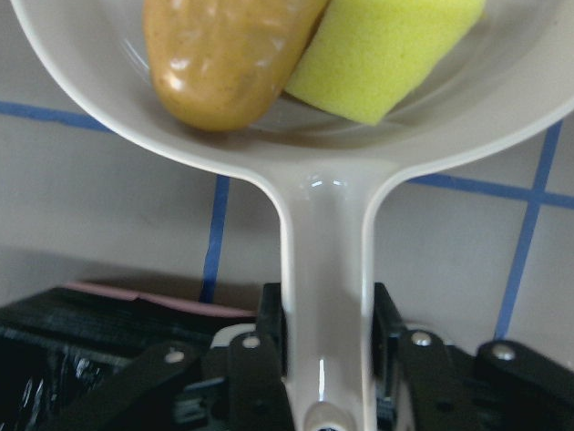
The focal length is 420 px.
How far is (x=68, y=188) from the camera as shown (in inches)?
13.39

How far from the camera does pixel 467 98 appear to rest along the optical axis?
0.16 m

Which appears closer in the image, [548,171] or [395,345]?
[395,345]

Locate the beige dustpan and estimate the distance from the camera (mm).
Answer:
(323, 178), 140 mm

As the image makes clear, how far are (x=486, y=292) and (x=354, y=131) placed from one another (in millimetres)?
246

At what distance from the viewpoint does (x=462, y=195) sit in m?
0.34

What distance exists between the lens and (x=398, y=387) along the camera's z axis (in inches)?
4.05

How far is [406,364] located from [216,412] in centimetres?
4.7

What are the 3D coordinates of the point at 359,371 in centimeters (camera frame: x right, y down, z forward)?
(2.3, 5.0, 13.4)

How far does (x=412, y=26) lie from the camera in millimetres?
156

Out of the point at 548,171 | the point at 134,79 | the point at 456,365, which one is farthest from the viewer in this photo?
the point at 548,171

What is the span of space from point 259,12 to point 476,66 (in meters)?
0.09

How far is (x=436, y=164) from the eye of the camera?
129 mm

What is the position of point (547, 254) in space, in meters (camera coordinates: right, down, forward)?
(0.213, 0.032, 0.343)

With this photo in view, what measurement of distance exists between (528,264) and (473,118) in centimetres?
24.9

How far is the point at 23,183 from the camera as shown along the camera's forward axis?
342 millimetres

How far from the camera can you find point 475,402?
10.3 centimetres

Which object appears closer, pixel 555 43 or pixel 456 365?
pixel 456 365
